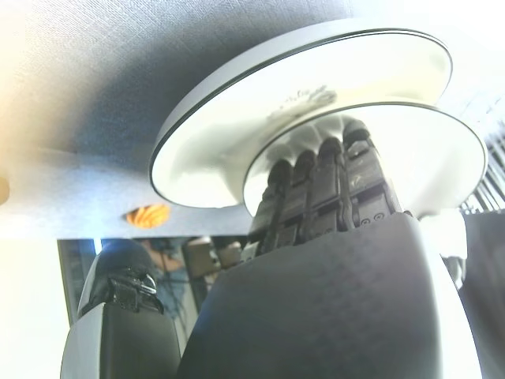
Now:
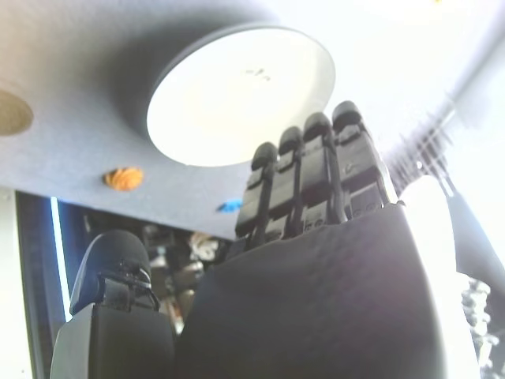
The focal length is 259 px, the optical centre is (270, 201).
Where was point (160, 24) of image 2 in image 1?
[150, 42]
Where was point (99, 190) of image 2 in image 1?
[124, 226]
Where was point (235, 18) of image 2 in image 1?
[281, 13]
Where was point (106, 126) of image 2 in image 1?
[110, 175]
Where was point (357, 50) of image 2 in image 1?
[480, 37]
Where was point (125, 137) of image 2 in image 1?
[138, 182]
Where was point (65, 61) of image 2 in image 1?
[17, 116]
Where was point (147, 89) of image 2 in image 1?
[152, 131]
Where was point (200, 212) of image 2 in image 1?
[241, 225]
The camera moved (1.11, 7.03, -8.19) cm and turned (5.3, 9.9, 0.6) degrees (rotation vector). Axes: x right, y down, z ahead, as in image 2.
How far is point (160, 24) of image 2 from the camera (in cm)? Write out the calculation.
Same point in image 1: (150, 42)
Lens distortion: small
Without the rotation = (150, 42) rotated by (-5.3, -9.9, -0.6) degrees = (97, 61)
Disparity in x = 97 − 160 = -63 px
Pixels from centre = 97 − 270 = -173 px
Depth = (focal length × move right − pixels from centre × move ahead) / disparity = (259 × 1.11 − (-173) × (-8.19)) / (-63) = (287.49 − 1416.87) / (-63) = -1129.38 / (-63) = 17.9 cm
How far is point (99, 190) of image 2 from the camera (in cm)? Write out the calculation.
Same point in image 1: (124, 226)
Lens distortion: small
Without the rotation = (124, 226) rotated by (-5.3, -9.9, -0.6) degrees = (55, 257)
Disparity in y = 257 − 190 = 67 px
Pixels from centre = 257 − 201 = 56 px
Depth = (focal length × move down − pixels from centre × move ahead) / disparity = (259 × 7.03 − 56 × (-8.19)) / 67 = (1820.77 − (-458.64)) / 67 = 2279.41 / 67 = 34.0 cm
